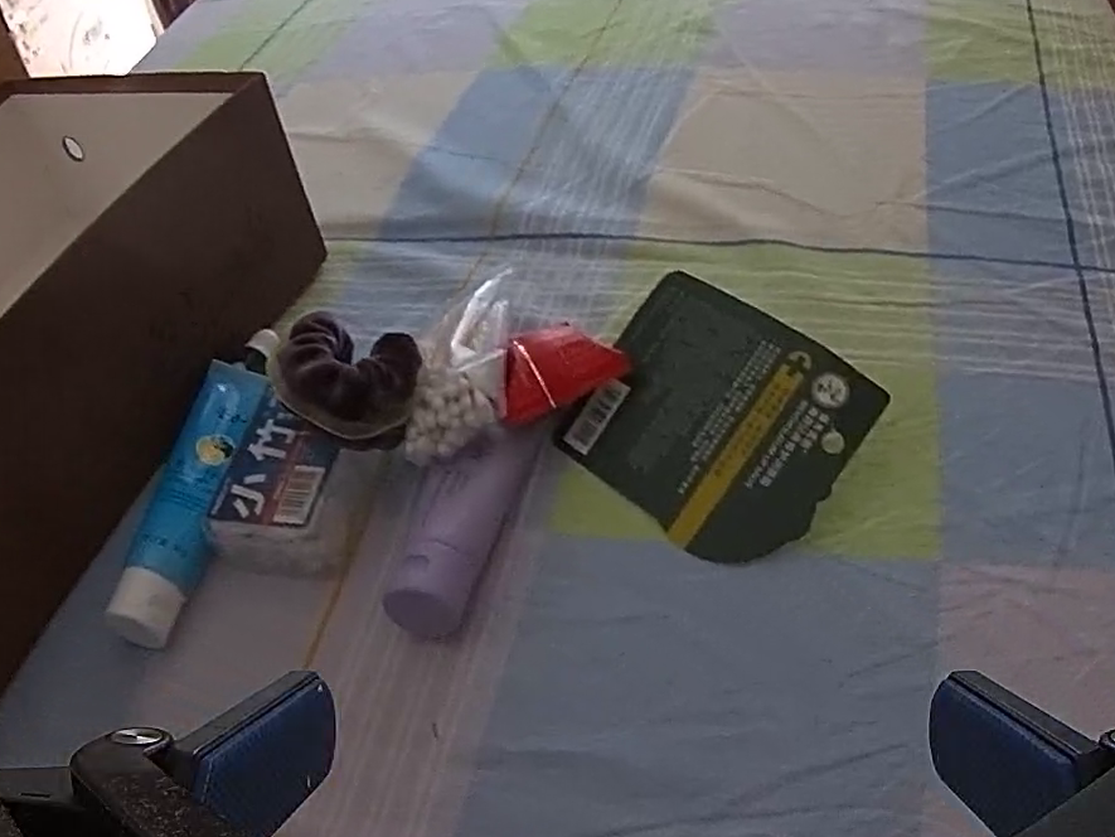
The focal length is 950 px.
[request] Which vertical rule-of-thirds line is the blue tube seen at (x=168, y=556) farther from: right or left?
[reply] right
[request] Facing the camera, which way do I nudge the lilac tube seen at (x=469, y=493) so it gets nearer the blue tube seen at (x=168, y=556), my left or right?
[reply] right
